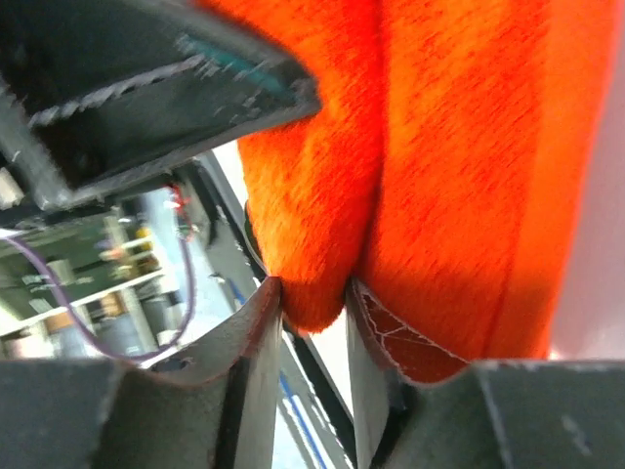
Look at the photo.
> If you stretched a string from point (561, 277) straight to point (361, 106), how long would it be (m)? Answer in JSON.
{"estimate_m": 0.064}
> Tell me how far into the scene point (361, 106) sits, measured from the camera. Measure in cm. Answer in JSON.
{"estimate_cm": 10.9}
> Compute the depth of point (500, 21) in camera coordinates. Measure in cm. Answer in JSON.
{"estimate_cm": 8.2}
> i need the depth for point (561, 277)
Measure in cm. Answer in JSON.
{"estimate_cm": 9.9}
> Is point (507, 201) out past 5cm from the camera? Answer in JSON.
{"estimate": true}
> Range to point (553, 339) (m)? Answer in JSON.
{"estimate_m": 0.109}
